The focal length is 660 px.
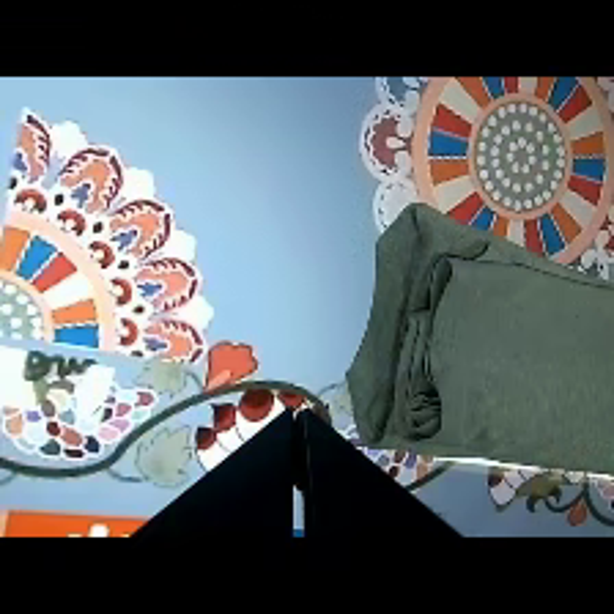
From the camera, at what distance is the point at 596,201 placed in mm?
622

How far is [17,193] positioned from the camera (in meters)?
0.463

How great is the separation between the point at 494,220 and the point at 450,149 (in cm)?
7.6

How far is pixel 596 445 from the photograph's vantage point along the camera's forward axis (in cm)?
62.1

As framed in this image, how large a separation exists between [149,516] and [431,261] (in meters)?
0.312

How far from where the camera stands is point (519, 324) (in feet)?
1.920

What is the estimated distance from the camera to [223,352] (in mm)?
515

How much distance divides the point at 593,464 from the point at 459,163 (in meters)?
0.313

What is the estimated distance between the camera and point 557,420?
604mm

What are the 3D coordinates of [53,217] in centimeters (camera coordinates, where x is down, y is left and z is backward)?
(-7.2, 16.7, -47.1)

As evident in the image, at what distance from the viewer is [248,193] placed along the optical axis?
514mm

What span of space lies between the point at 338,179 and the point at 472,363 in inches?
7.78

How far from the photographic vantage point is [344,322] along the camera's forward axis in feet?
1.792

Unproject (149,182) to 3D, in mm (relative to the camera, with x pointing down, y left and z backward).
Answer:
(-101, 103, -490)

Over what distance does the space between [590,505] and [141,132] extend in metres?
0.534

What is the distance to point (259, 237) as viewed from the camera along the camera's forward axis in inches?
20.43

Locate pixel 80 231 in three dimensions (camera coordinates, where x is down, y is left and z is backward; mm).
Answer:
(-63, 150, -477)

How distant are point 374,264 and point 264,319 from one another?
106mm
